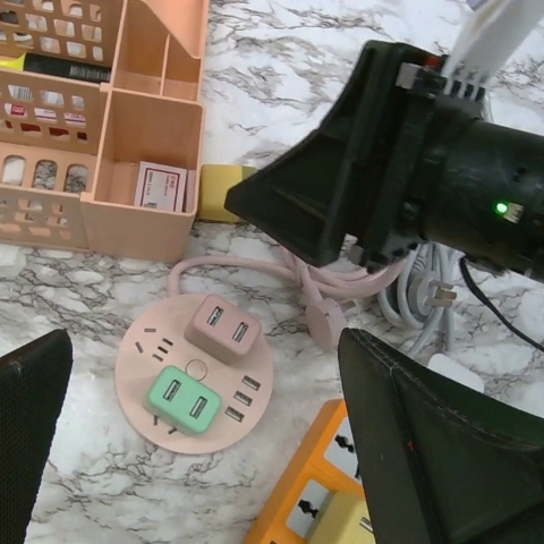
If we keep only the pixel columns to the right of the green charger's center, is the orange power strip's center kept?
Yes.
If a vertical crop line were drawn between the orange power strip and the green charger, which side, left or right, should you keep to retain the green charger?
Left.
